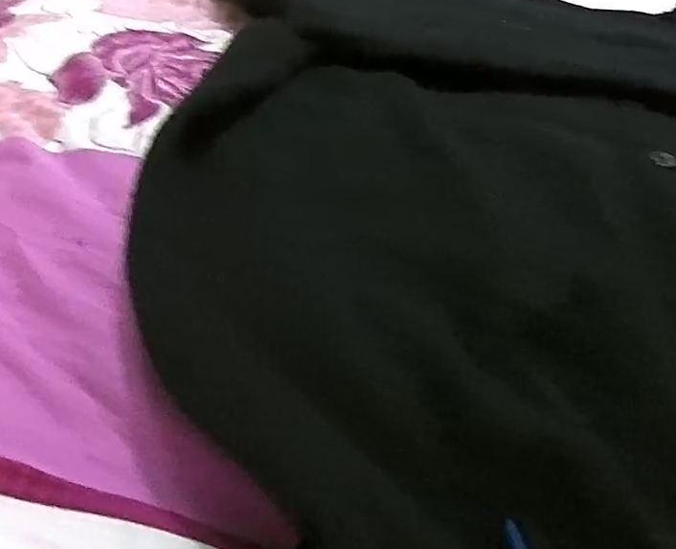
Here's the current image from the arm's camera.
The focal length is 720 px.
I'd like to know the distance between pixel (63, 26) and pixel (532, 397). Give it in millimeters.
300
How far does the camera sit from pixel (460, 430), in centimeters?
16.3
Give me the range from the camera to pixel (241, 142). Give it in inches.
9.8
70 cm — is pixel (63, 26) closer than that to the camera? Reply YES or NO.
YES
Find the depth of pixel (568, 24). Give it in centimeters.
41.8
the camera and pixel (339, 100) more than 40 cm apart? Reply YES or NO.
NO
